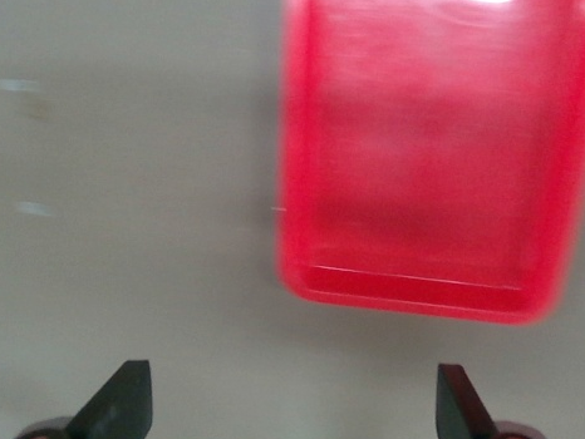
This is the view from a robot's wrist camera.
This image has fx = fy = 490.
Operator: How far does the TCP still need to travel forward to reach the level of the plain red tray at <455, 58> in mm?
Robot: 272
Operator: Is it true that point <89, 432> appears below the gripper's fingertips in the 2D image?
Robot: yes
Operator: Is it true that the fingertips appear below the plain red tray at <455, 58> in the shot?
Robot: yes
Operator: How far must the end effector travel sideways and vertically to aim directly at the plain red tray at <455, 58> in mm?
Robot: right: 120, up: 150
